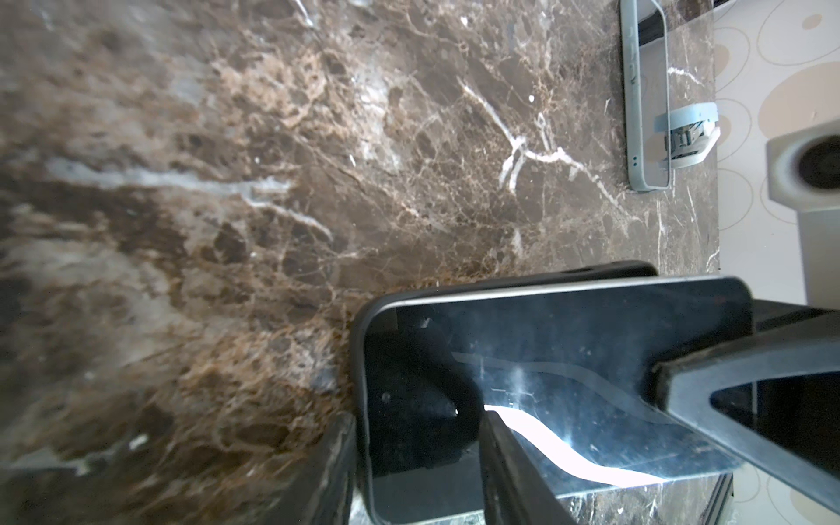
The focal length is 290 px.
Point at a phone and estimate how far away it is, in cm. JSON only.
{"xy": [544, 352], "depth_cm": 10.1}
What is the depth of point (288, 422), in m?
0.088
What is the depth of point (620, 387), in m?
0.107
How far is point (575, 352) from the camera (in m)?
0.103
